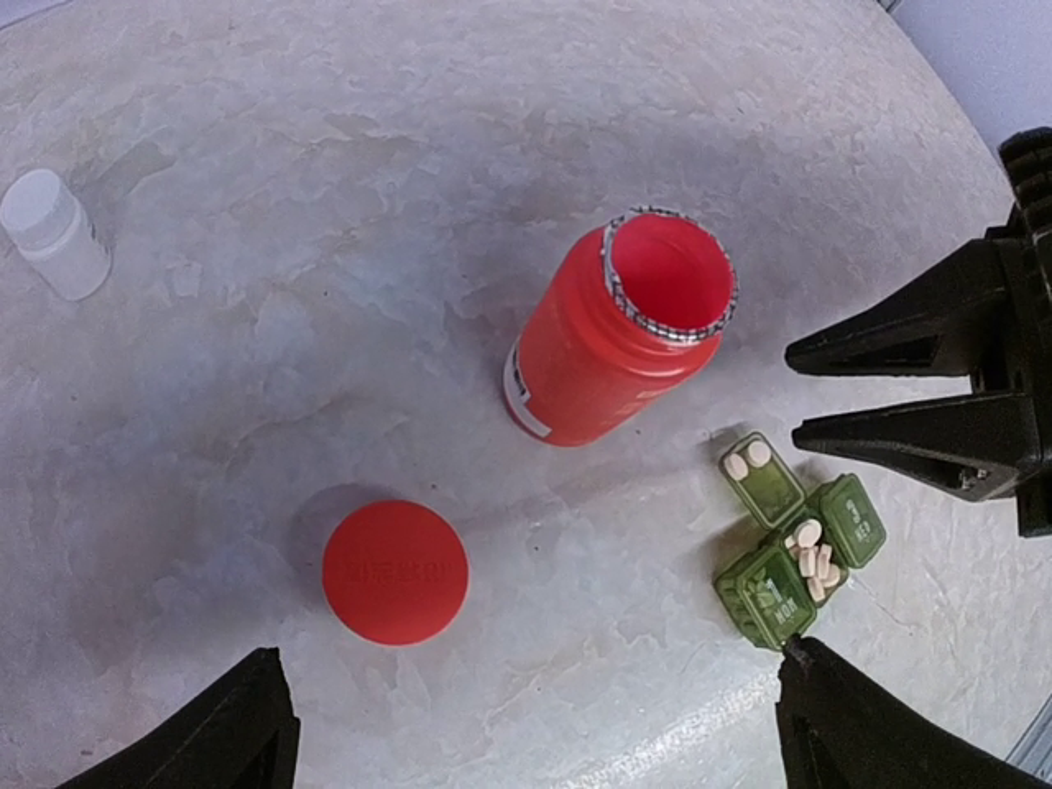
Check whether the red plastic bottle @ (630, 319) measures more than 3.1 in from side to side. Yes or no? No.
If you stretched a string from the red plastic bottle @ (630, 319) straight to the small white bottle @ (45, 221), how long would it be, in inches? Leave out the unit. 8.3
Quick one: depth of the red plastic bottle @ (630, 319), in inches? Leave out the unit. 5.7
